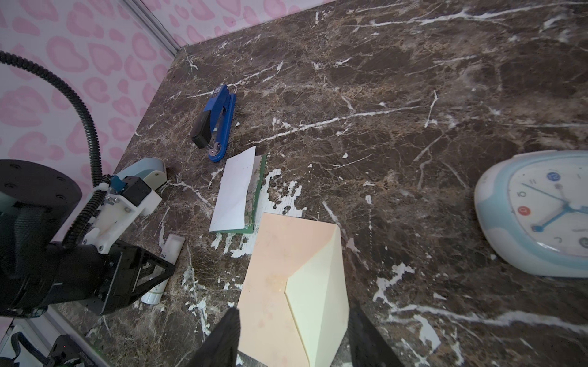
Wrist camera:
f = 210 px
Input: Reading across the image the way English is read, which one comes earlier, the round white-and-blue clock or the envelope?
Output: The envelope.
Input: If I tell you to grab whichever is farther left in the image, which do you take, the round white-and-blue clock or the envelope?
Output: The envelope.
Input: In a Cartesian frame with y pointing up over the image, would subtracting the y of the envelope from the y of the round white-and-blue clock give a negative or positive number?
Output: Positive.
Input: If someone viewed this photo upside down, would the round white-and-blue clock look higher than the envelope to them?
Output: No.
